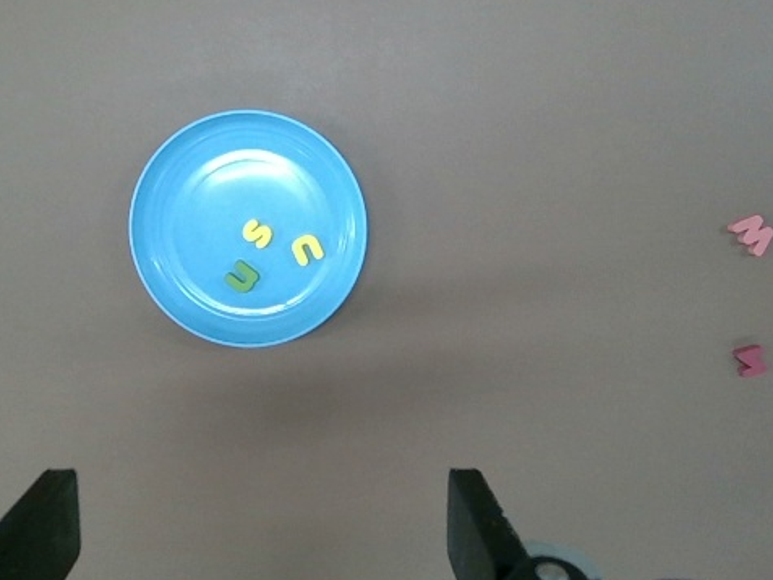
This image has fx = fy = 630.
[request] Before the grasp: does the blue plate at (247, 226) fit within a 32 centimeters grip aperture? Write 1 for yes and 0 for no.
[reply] 1
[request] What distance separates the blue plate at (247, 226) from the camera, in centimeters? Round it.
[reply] Approximately 54 centimeters.
